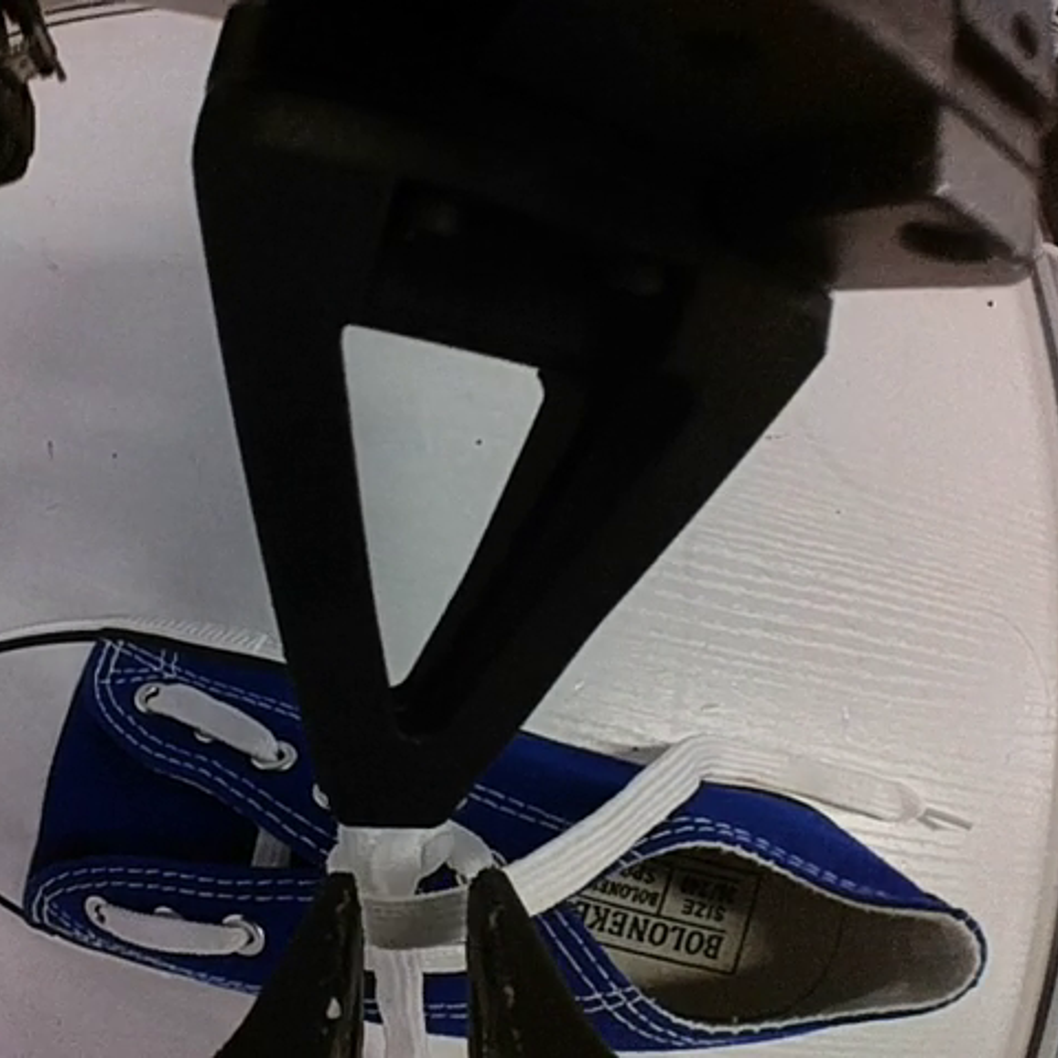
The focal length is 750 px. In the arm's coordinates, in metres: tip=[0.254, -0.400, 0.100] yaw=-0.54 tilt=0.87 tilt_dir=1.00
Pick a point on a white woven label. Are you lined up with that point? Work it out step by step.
White woven label: pixel (675, 909)
Going straight down, the gripper lands at: (416, 865)
Offset right in the image ~ 0.064 m
Offset up in the image ~ -0.014 m
Image right, in the arm's axes = (cos(yaw), sin(yaw)) = (cos(-0.54), sin(-0.54)) = (0.858, -0.514)
Image up, in the arm's axes = (-sin(yaw), cos(yaw)) = (0.514, 0.858)
Move = offset right * image right + offset up * image up = 0.064 * (0.858, -0.514) + (-0.014) * (0.514, 0.858) = (0.048, -0.045) m
New position = tip + move = (0.254, -0.400) + (0.048, -0.045) = (0.302, -0.445) m
Length of the move = sqrt(0.048**2 + (-0.045)**2) = 0.066 m
Lined up (within 0.02 m)? 0.066 >= 0.02, so no
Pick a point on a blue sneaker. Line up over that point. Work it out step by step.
Blue sneaker: pixel (735, 920)
Going straight down, the gripper lands at: (416, 865)
Offset right in the image ~ 0.080 m
Offset up in the image ~ -0.019 m
Image right, in the arm's axes = (cos(yaw), sin(yaw)) = (cos(-0.54), sin(-0.54)) = (0.858, -0.514)
Image up, in the arm's axes = (-sin(yaw), cos(yaw)) = (0.514, 0.858)
Move = offset right * image right + offset up * image up = 0.080 * (0.858, -0.514) + (-0.019) * (0.514, 0.858) = (0.059, -0.057) m
New position = tip + move = (0.254, -0.400) + (0.059, -0.057) = (0.313, -0.457) m
Length of the move = sqrt(0.059**2 + (-0.057)**2) = 0.082 m
Already lined up (within 0.02 m)? 0.082 >= 0.02, so no
